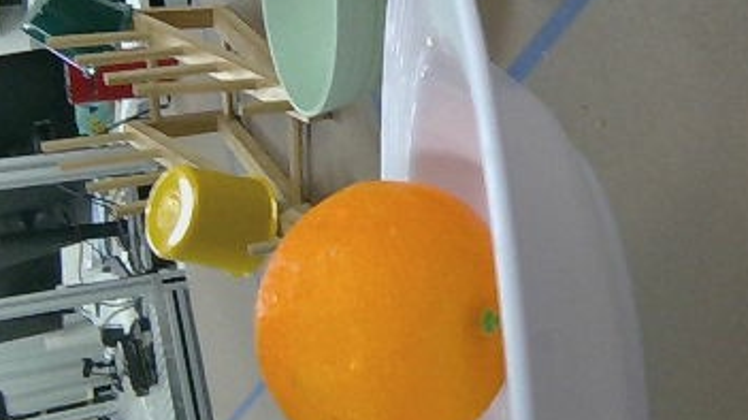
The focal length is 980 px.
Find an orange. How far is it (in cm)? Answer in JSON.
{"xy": [380, 352], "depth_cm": 19.7}
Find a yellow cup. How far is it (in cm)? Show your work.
Pixel: (205, 214)
Endpoints: (203, 263), (221, 171)
Size in the image = √((221 − 203)² + (263 − 171)²) = 94 px
Real size ≈ 7.0 cm
Distance from the camera = focal length × real size ÷ size in the image = 980 × 7.0 ÷ 94 = 73.0 cm
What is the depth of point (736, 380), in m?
0.348
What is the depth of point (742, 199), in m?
0.338
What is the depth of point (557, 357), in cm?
15.1
